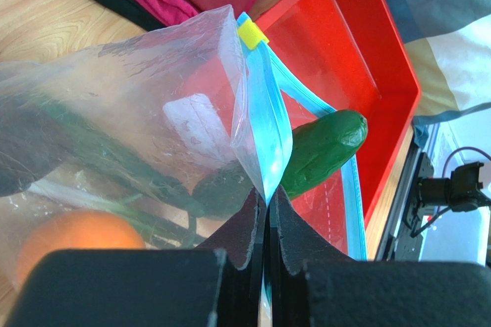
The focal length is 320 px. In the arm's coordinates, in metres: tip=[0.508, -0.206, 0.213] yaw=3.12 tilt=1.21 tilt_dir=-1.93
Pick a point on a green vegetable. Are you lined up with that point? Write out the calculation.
Green vegetable: at (321, 145)
Where the gripper would land if lowered vertically: (125, 202)
Error right in the picture: about 0.062 m
Error up in the picture: about 0.034 m
Picture right, in the arm's axes = (cos(yaw), sin(yaw)) = (cos(3.12), sin(3.12)) = (-1.000, 0.022)
Picture up, in the arm's axes = (-sin(yaw), cos(yaw)) = (-0.022, -1.000)
Move = error right * picture right + error up * picture up = 0.062 * (-1.000, 0.022) + 0.034 * (-0.022, -1.000) = (-0.063, -0.033) m
New position = tip + move = (0.508, -0.206) + (-0.063, -0.033) = (0.445, -0.239) m
Distance to move = sqrt((-0.063)^2 + (-0.033)^2) = 0.071 m
Lined up (within 0.02 m)? 0.071 >= 0.02, so no
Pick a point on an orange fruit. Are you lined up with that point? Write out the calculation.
Orange fruit: at (71, 239)
Where the gripper would land if lowered vertically: (125, 202)
Error right in the picture: about -0.050 m
Error up in the picture: about -0.029 m
Picture right, in the arm's axes = (cos(yaw), sin(yaw)) = (cos(3.12), sin(3.12)) = (-1.000, 0.022)
Picture up, in the arm's axes = (-sin(yaw), cos(yaw)) = (-0.022, -1.000)
Move = error right * picture right + error up * picture up = -0.050 * (-1.000, 0.022) + (-0.029) * (-0.022, -1.000) = (0.051, 0.028) m
New position = tip + move = (0.508, -0.206) + (0.051, 0.028) = (0.559, -0.178) m
Distance to move = sqrt(0.051^2 + 0.028^2) = 0.058 m
Lined up (within 0.02 m)? 0.058 >= 0.02, so no
